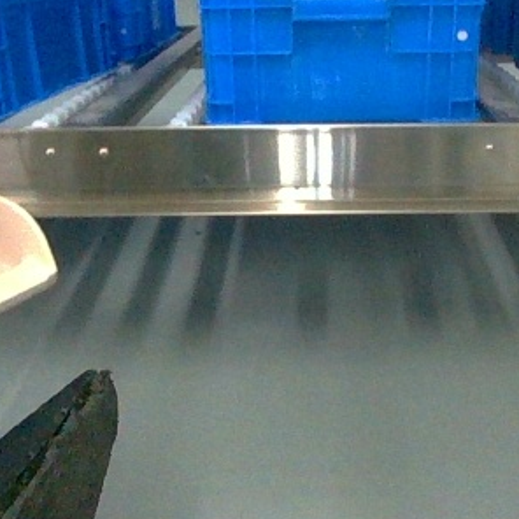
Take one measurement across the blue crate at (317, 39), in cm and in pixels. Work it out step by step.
Actual span ≈ 28.7 cm
Opposite edges: (204, 39), (477, 39)
Apparent span = 477 - 204 = 273 px
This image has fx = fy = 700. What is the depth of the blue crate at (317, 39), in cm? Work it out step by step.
Depth = focal length × actual span / apparent span = 700 × 28.7 / 273 = 73.6 cm
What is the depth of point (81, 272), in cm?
116.2
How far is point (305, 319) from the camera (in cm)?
104.3
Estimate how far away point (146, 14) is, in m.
1.28
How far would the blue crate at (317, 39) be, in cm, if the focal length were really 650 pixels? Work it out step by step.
Depth = focal length × actual span / apparent span = 650 × 28.7 / 273 = 68.3 cm
